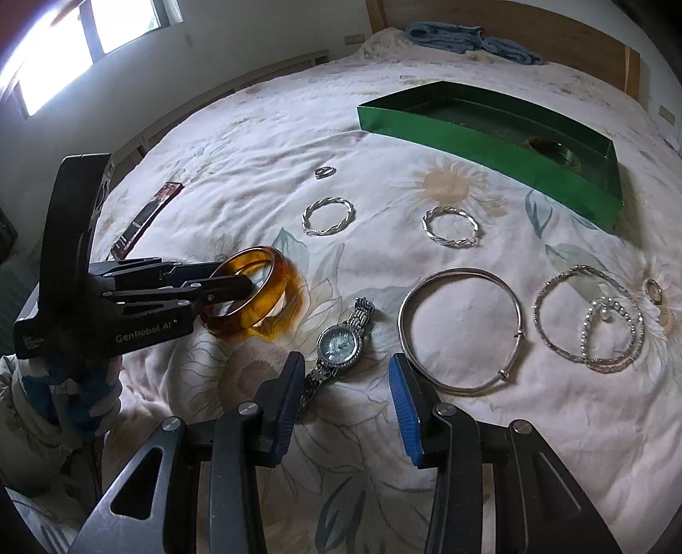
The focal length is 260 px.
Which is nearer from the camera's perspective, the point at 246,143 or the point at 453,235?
the point at 453,235

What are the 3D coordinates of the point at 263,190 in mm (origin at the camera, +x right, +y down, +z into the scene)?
(-82, -99, 237)

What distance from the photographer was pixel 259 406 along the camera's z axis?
0.076 m

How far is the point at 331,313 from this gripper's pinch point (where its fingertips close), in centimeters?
3.1

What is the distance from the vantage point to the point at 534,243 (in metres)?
0.140

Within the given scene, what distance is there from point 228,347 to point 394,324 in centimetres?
9.9

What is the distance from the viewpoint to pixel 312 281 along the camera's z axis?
0.525 ft

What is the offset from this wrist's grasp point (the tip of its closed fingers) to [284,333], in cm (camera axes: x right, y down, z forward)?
(-3.7, -1.2, 1.6)

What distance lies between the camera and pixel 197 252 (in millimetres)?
210

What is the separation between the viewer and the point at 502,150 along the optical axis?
173 mm

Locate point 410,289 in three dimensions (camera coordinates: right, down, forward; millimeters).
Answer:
(35, -1, 142)

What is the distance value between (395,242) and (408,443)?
12.0 cm

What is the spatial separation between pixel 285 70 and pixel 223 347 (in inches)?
76.81

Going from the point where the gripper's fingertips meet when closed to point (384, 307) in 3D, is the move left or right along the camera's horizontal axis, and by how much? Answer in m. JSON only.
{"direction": "right", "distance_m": 0.019}

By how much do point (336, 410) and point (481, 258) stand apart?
11.7 cm

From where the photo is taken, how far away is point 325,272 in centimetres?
16.1

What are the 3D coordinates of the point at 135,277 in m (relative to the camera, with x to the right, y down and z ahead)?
(-0.159, -0.010, 0.151)

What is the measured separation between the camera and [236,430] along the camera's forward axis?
0.210 feet

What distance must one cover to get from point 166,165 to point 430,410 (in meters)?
0.612

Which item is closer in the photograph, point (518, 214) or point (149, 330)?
point (149, 330)

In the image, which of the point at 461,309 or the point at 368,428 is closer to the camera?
the point at 368,428

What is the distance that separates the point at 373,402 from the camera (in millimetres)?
110

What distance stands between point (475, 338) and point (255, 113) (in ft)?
2.037

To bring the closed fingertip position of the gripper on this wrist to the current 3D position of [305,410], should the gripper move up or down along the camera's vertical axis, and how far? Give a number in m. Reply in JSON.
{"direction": "down", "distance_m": 0.020}

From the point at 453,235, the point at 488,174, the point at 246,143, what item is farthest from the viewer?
the point at 246,143

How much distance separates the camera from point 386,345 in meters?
0.128

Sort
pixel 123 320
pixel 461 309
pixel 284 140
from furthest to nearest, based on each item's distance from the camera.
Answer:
1. pixel 284 140
2. pixel 461 309
3. pixel 123 320
